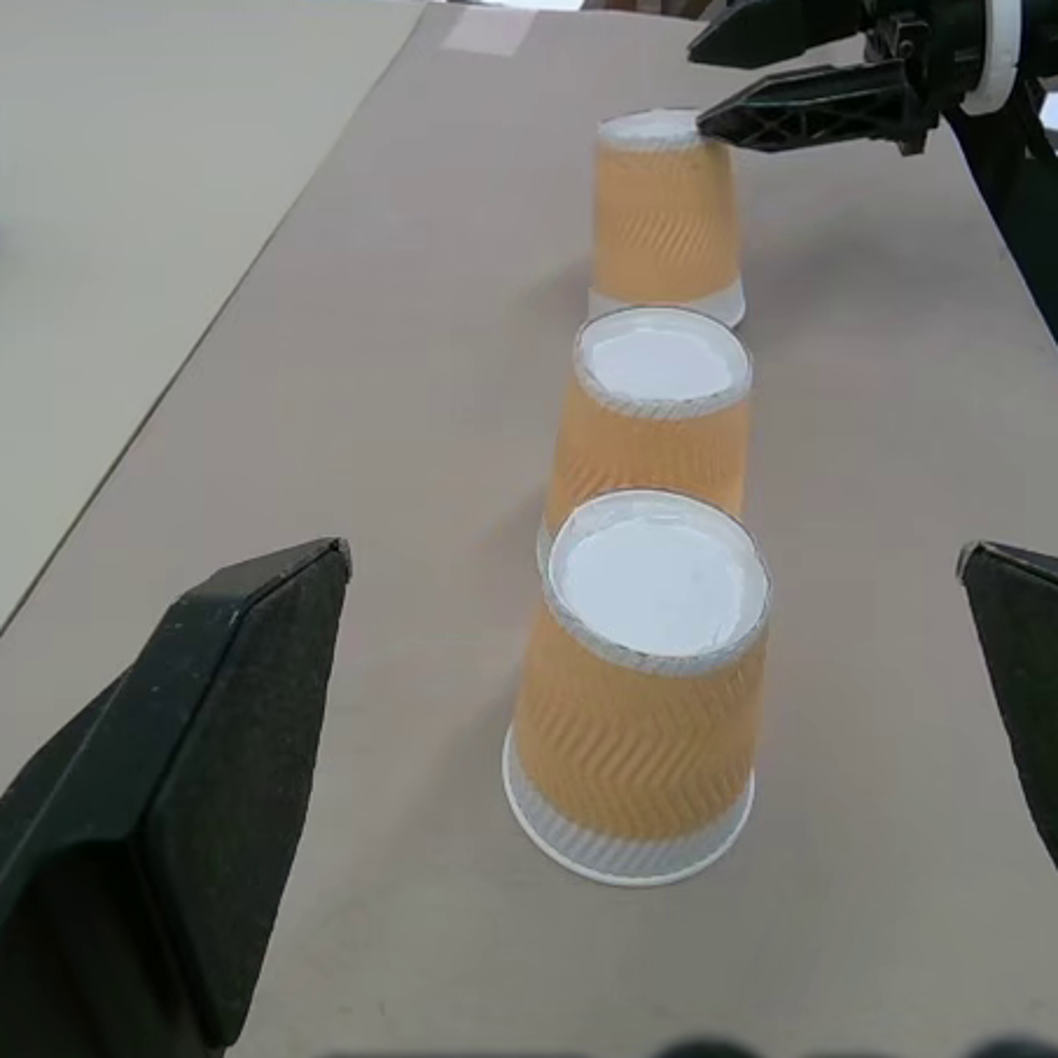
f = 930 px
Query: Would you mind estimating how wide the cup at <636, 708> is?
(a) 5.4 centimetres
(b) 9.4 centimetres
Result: a
